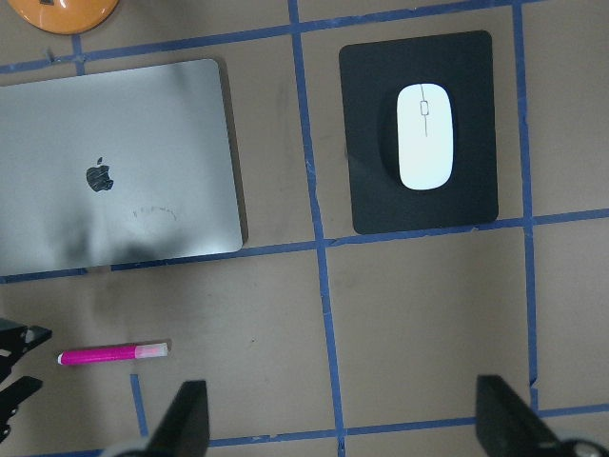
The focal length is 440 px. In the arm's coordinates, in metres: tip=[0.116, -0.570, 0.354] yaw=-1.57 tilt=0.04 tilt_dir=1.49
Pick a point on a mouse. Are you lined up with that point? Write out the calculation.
Mouse: at (425, 140)
Going straight down, the gripper lands at: (331, 250)
Gap right in the picture ≈ 0.102 m
Gap up in the picture ≈ 0.123 m
Picture right, in the arm's axes = (cos(yaw), sin(yaw)) = (cos(-1.57), sin(-1.57)) = (0.001, -1.000)
Picture up, in the arm's axes = (-sin(yaw), cos(yaw)) = (1.000, 0.001)
Move = gap right × picture right + gap up × picture up = 0.102 × (0.001, -1.000) + 0.123 × (1.000, 0.001) = (0.123, -0.102) m
Target = tip + move = (0.116, -0.570) + (0.123, -0.102) = (0.239, -0.672) m
Length of the move = √(0.123² + (-0.102)²) = 0.160 m
Lined up (within 0.02 m)? 0.160 ≥ 0.02, so no
